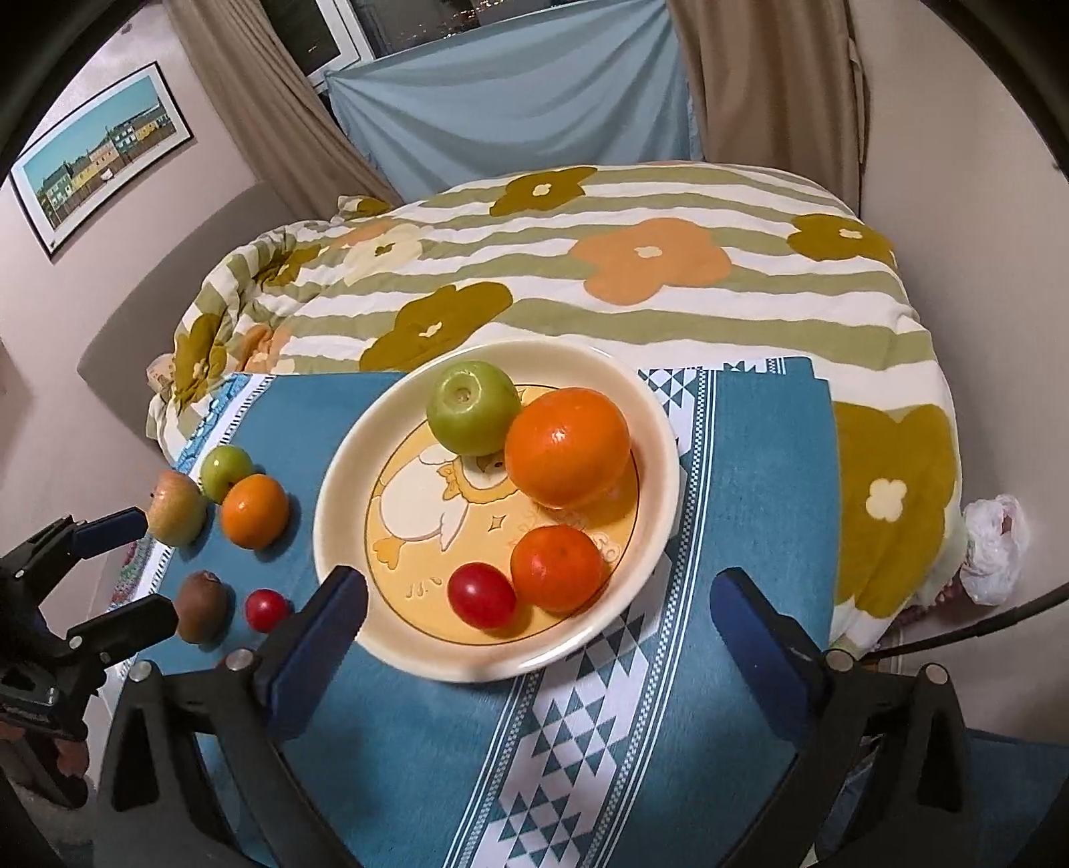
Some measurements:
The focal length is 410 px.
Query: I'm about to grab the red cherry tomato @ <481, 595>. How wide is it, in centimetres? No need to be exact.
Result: about 3 cm
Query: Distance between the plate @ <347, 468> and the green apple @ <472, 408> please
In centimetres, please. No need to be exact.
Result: about 10 cm
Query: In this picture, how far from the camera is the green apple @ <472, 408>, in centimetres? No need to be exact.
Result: about 21 cm
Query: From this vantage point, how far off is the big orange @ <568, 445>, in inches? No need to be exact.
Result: about 7 in
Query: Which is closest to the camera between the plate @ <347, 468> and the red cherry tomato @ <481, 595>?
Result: the red cherry tomato
